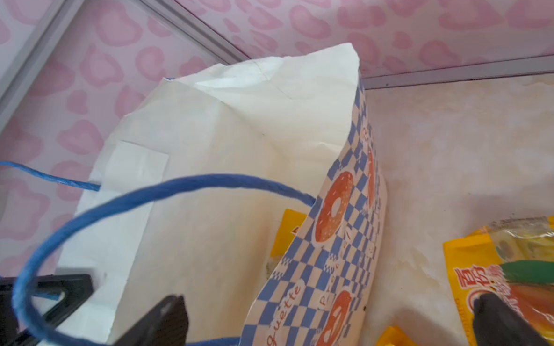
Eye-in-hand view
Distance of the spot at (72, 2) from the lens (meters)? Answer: roughly 0.506m
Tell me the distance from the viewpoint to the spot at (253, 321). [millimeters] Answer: roughly 177mm
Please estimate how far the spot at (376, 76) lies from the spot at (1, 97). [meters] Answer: roughly 0.549m
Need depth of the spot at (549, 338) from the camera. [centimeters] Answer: roughly 20.7cm
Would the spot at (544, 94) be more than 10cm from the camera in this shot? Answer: yes
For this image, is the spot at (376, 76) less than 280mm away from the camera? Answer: no
